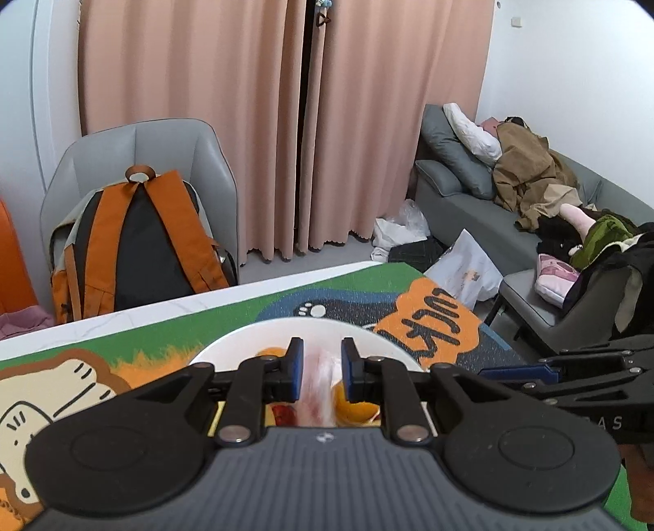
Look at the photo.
Is the point at x=321, y=240 at a shallower depth than the point at x=267, y=18?
Options: No | Yes
No
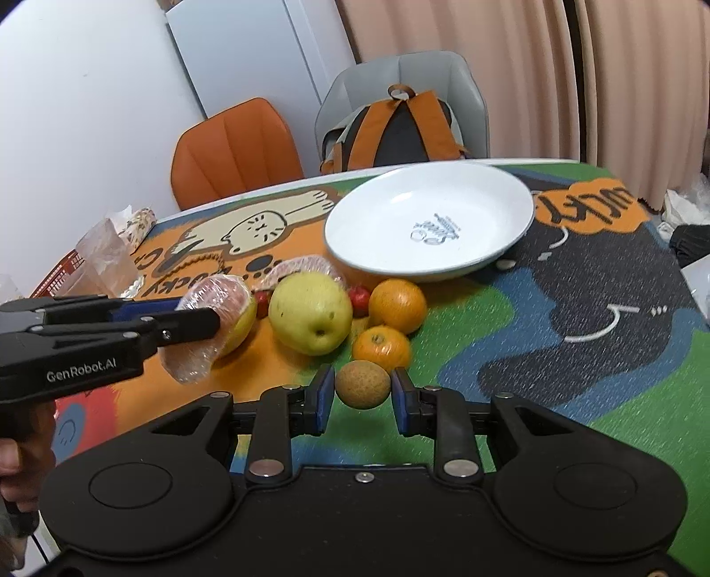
Is the point at x=641, y=347 at a shallower depth than the point at x=282, y=228?
Options: Yes | No
Yes
